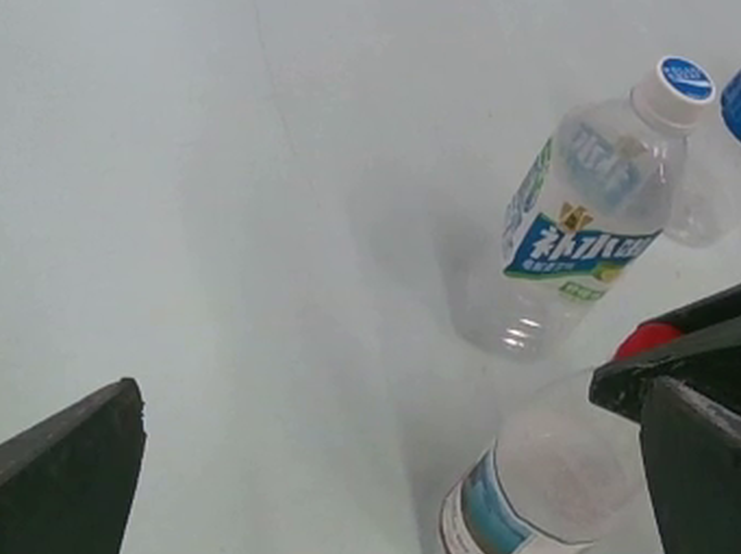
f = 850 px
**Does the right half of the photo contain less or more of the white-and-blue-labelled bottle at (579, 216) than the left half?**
More.

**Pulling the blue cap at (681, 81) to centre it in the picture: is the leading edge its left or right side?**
Left.

